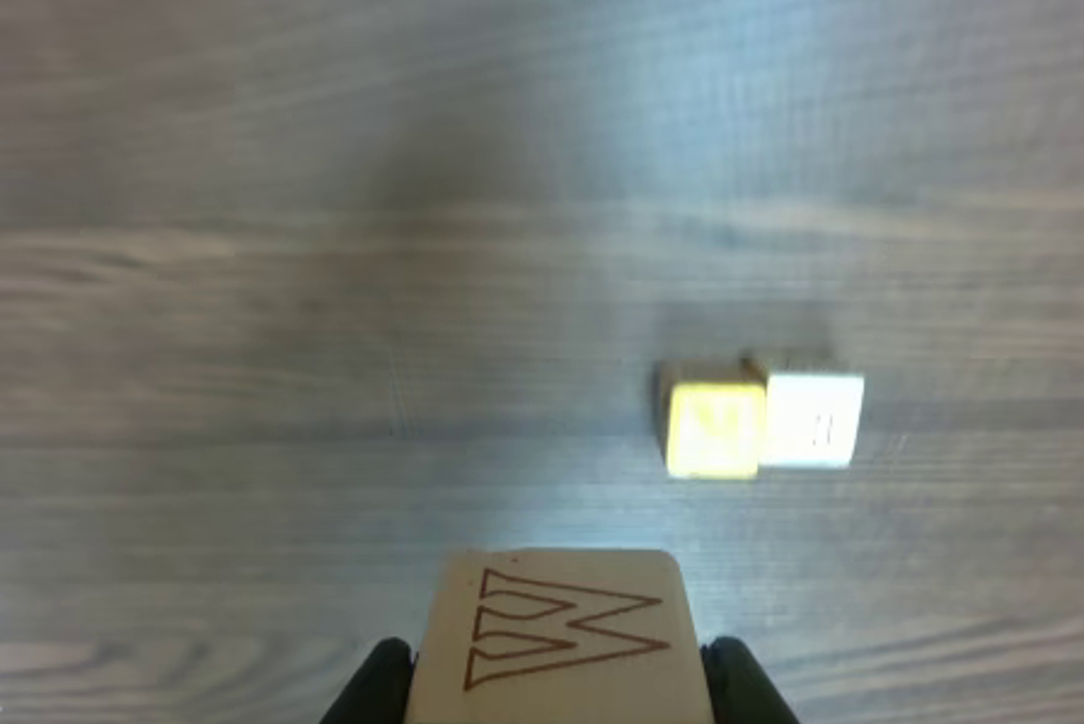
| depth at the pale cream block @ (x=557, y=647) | 8.4 centimeters |
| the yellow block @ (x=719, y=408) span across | 3.0 centimeters |
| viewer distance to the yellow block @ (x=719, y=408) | 24.5 centimeters |
